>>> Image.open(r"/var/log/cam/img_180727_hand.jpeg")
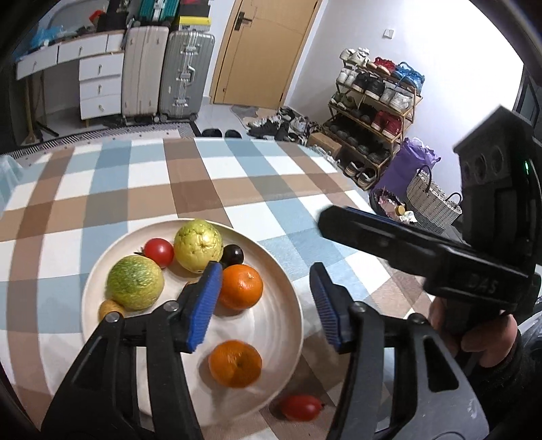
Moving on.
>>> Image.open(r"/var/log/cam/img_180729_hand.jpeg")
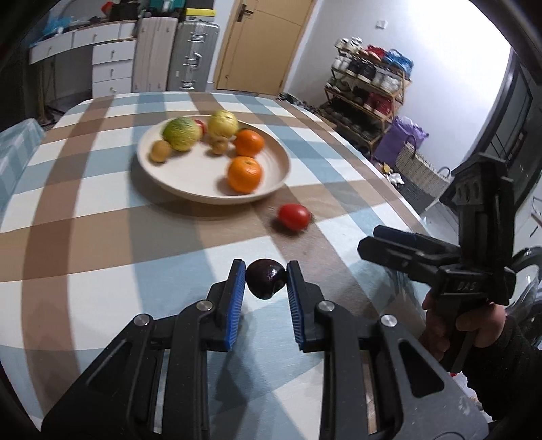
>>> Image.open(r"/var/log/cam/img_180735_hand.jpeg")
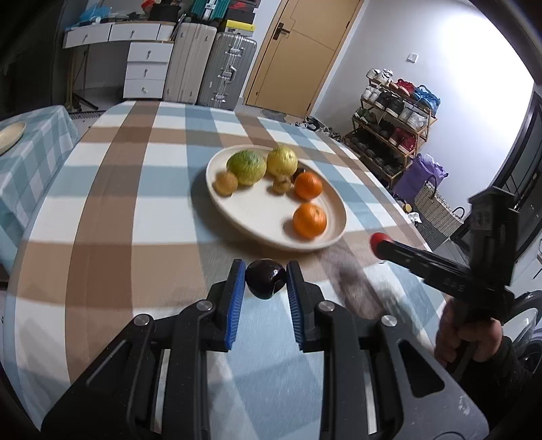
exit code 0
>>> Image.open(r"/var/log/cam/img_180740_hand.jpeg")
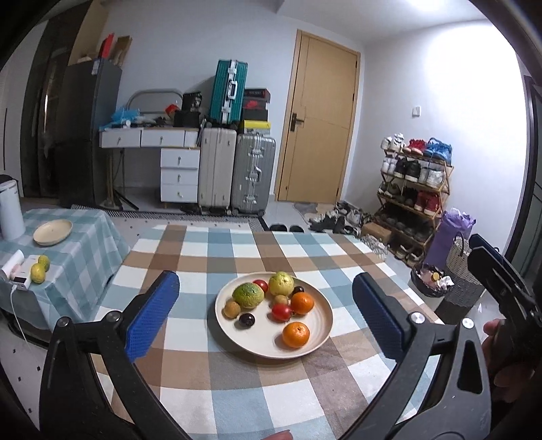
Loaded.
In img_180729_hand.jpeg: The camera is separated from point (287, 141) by 387 mm.
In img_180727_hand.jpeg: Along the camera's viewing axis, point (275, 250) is 256 mm out.
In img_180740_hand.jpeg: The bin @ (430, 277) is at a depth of 676 mm.
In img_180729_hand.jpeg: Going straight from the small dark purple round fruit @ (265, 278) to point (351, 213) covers 208 mm.
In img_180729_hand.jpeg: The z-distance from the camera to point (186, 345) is 54 mm.
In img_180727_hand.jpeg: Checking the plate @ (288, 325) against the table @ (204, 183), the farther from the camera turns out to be the table.
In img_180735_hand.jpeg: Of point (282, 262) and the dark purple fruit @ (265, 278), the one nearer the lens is the dark purple fruit @ (265, 278).
